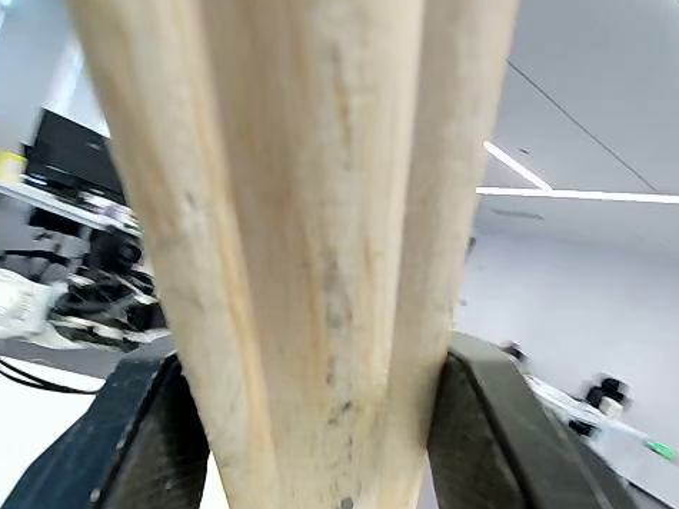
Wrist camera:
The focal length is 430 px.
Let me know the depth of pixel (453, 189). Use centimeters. 6.8 cm
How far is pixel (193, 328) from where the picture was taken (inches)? 2.4 in
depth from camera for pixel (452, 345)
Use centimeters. 7.7 cm
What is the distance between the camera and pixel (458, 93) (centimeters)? 6.7 cm
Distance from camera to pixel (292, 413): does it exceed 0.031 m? yes
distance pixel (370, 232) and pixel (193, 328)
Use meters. 0.029 m
